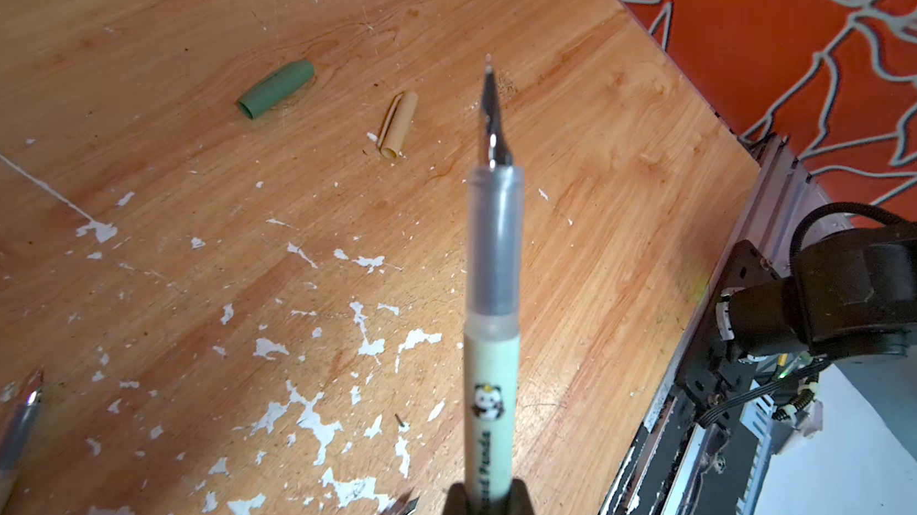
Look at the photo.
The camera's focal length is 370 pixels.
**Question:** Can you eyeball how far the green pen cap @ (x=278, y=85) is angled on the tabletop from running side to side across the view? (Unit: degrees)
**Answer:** roughly 54°

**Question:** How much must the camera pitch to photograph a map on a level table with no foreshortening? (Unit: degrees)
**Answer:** roughly 28°

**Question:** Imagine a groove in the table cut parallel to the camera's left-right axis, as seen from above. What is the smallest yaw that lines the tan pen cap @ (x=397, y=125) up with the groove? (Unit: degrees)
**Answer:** roughly 76°

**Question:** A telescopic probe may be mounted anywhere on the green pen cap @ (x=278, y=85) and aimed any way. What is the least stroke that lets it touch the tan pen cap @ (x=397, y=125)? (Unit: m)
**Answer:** roughly 0.057 m

